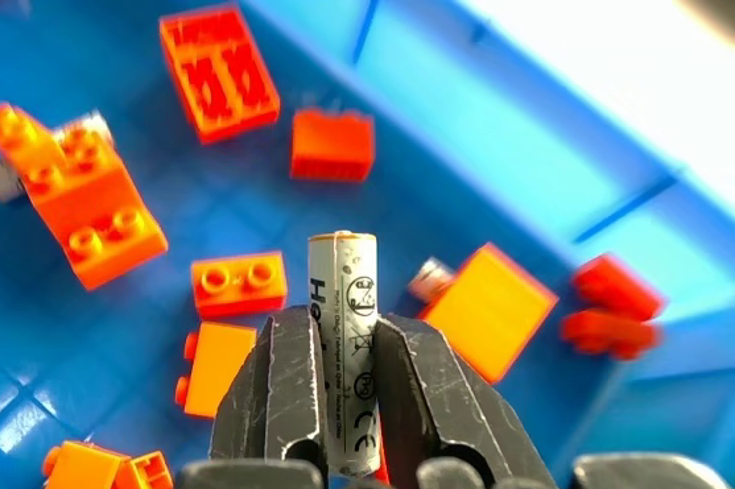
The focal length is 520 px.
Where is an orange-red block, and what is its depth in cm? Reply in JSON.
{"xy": [331, 144], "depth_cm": 20.8}
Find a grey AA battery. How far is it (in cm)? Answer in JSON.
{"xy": [343, 256], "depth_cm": 10.2}
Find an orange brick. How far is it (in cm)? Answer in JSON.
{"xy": [492, 309], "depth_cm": 17.7}
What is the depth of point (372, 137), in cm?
22.2
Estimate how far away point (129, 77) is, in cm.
22.1
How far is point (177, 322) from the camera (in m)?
0.20
